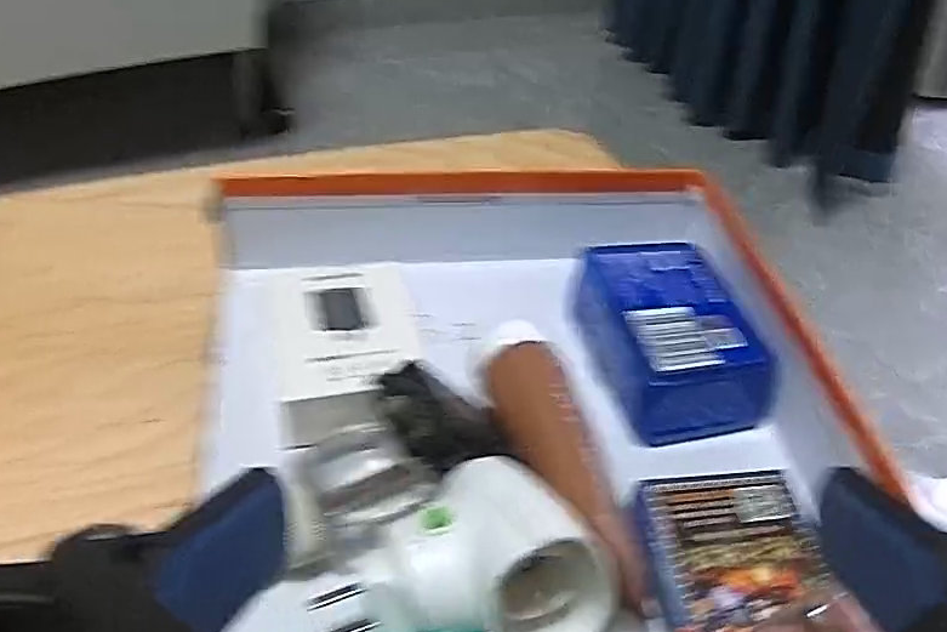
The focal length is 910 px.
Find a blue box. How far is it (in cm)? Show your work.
Location: (669, 340)
Opposite edges: (601, 377), (734, 301)
Size in pixels = sqrt((734 - 601)^2 + (377 - 301)^2) = 153 px
True size: about 6.2 cm
Depth = focal length * true size / size in pixels = 910 * 6.2 / 153 = 36.9 cm
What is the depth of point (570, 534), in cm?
24.2
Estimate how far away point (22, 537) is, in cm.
26.9
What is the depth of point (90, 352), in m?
0.35
